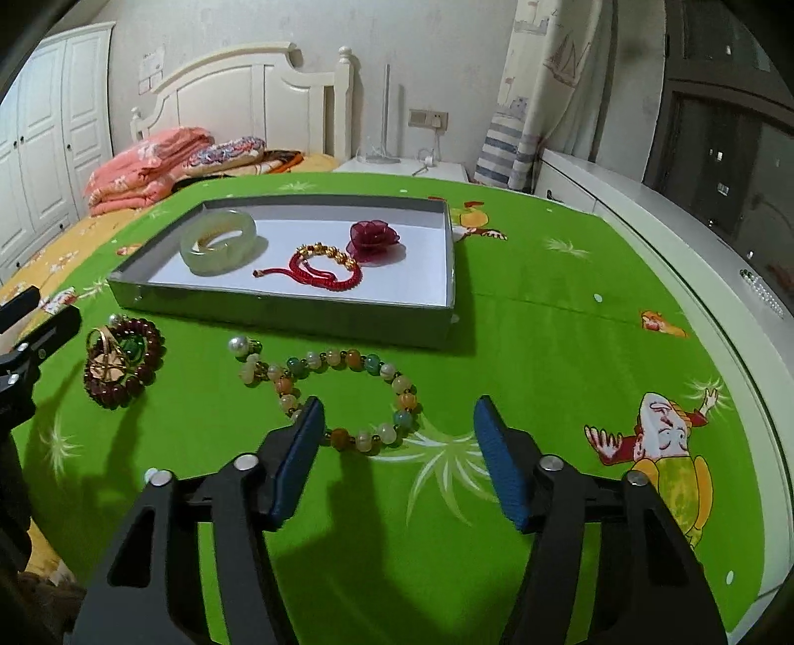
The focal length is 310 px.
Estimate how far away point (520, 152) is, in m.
0.763
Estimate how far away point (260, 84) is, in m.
1.031
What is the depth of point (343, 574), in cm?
9.2
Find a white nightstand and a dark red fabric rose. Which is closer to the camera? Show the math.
White nightstand: at (447, 171), depth ≈ 112.7 cm
Dark red fabric rose: at (370, 238), depth ≈ 23.9 cm
Comparison: 23.9 < 112.7
Answer: dark red fabric rose
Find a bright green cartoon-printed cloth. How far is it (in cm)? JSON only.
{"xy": [398, 545], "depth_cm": 10.3}
